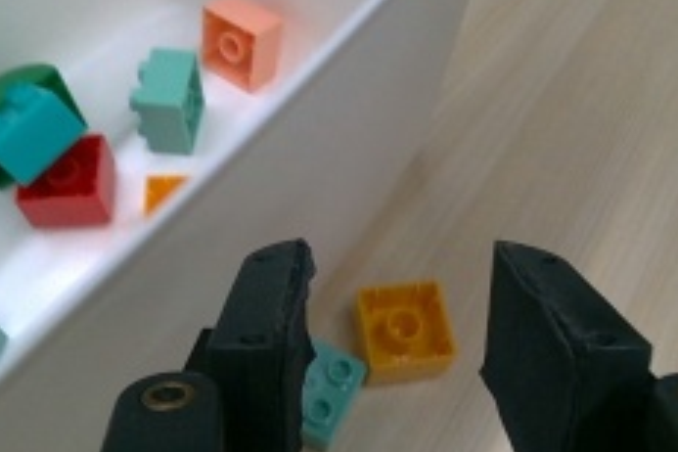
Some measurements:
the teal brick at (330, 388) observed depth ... 22.3 cm
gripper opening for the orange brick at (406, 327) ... 3.5 cm
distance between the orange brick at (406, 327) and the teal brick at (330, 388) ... 3.9 cm
